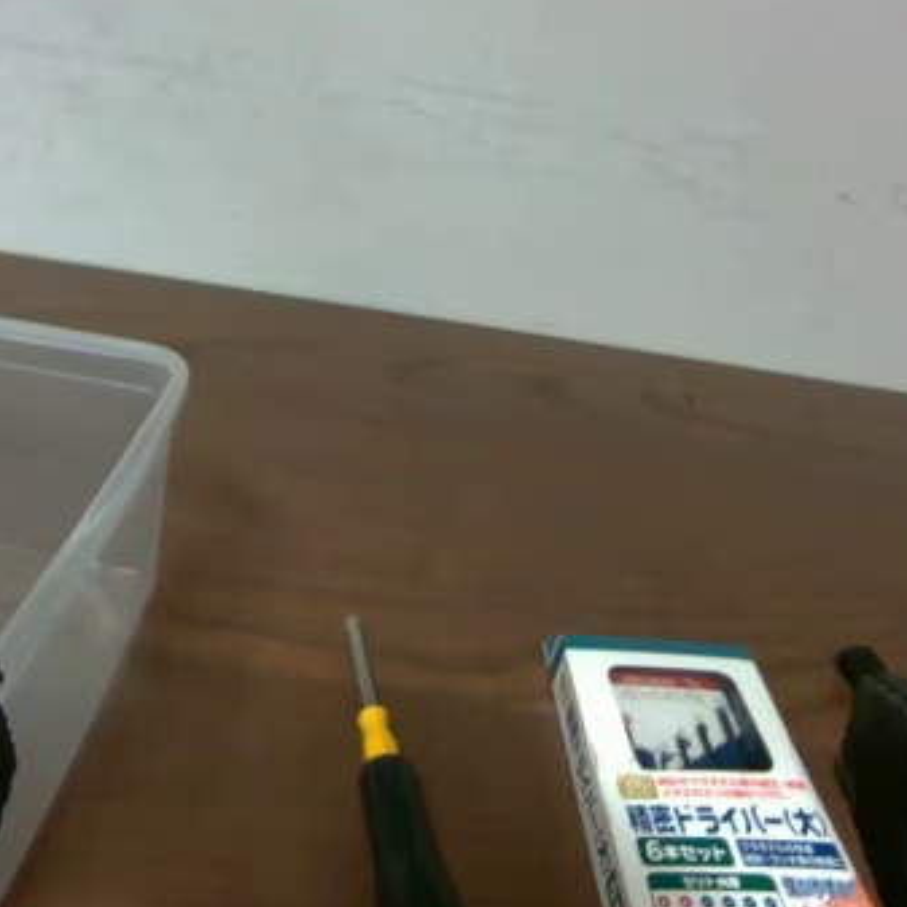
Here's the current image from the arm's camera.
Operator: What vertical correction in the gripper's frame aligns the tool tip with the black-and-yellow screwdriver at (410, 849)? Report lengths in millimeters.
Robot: down: 156
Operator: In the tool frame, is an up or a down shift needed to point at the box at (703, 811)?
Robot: down
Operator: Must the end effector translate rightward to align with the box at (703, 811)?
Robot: Yes
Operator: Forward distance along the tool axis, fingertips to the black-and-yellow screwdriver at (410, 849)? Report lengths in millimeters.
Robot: 116
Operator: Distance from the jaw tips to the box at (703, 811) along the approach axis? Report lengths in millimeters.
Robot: 127
